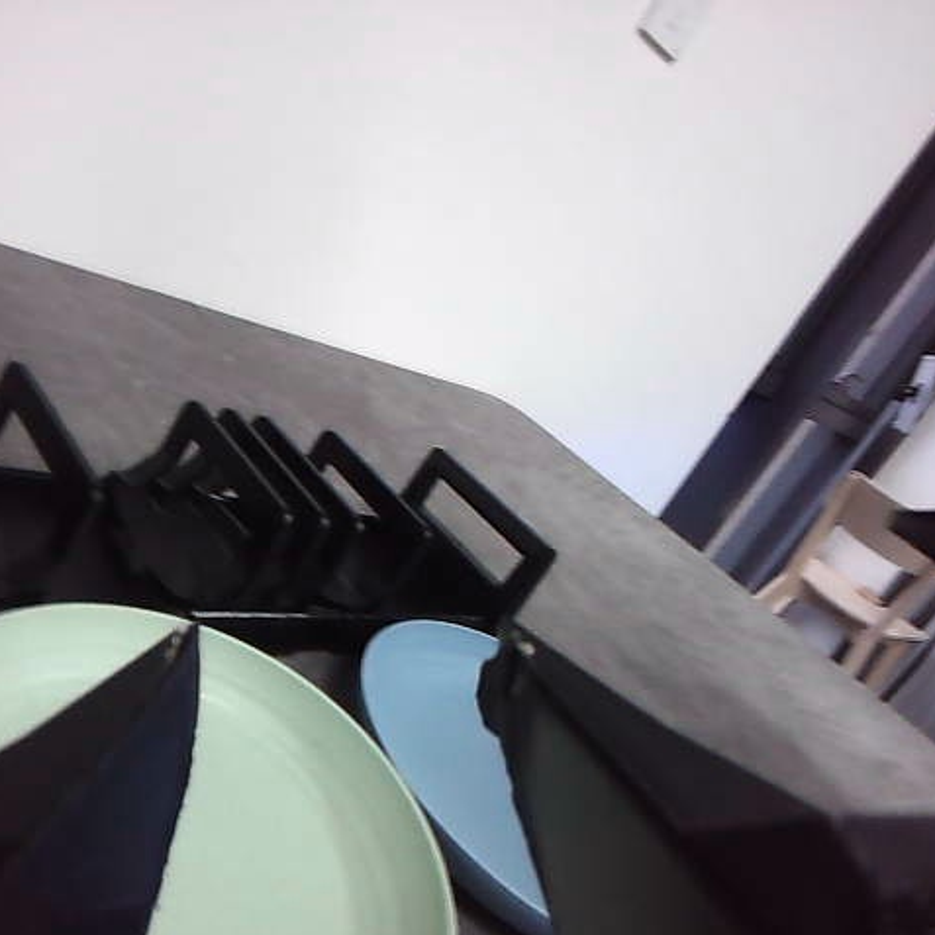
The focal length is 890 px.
From the fingertips, how would one move along the gripper's axes to arrive at the green plate at pixel [304, 841]? left 1.6 centimetres, down 17.6 centimetres, forward 15.0 centimetres
If I wanted my jaws lined up with the blue plate at pixel [422, 665], how far would I slide sideways? right 4.0 centimetres
How much reach is still needed along the approach axis to get level with the blue plate at pixel [422, 665]? 29.3 centimetres
